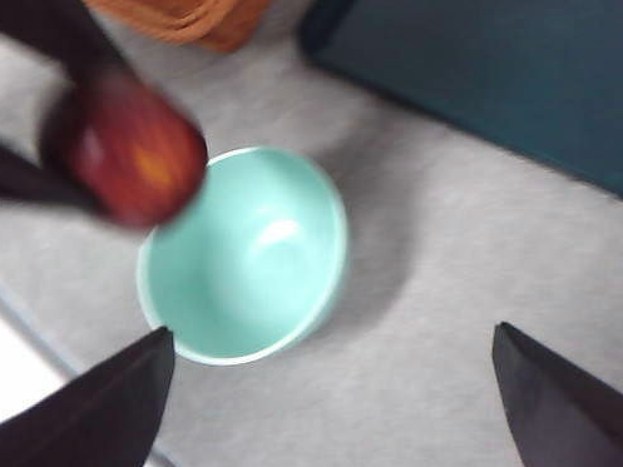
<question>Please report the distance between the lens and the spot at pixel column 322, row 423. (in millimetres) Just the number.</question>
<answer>316</answer>
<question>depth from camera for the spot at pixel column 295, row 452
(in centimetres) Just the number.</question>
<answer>31.6</answer>
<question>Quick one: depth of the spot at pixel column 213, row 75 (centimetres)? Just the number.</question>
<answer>42.3</answer>
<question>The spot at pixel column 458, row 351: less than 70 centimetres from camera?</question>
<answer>Yes</answer>
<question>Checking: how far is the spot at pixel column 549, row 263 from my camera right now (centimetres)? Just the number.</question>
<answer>29.7</answer>
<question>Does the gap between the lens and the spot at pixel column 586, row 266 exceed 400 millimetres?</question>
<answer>No</answer>
